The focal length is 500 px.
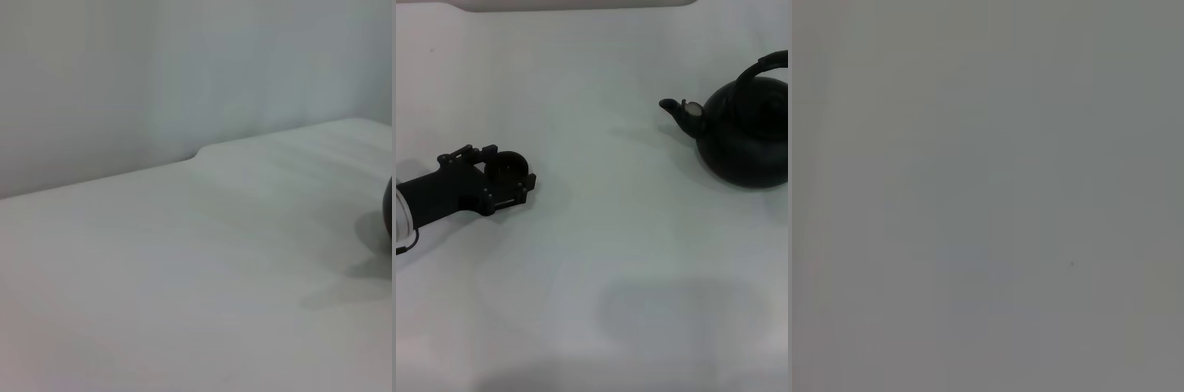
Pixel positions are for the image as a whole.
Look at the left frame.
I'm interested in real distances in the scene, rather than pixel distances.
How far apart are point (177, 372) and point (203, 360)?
1.6cm

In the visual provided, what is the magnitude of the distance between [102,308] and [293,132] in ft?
1.506

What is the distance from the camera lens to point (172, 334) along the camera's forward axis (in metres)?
0.272

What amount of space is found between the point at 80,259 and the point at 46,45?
174 millimetres

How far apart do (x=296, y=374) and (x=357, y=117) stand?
61.9 centimetres

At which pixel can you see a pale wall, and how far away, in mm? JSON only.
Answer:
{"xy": [92, 80], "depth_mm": 428}

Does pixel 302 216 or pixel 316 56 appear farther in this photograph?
pixel 316 56

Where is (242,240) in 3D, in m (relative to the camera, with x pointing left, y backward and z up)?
(-0.035, -0.380, -0.034)

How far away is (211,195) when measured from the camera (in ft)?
1.474

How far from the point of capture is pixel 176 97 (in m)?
0.507

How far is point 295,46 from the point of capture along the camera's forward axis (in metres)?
0.611

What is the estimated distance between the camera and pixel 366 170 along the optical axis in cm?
57.6

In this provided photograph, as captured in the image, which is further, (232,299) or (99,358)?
(232,299)

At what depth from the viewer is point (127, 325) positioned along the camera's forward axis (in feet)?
0.894

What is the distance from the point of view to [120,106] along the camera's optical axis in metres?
0.461

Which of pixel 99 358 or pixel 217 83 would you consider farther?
pixel 217 83

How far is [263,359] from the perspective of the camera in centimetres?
26.5

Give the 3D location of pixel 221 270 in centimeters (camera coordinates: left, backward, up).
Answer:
(-1.7, -33.7, -5.1)
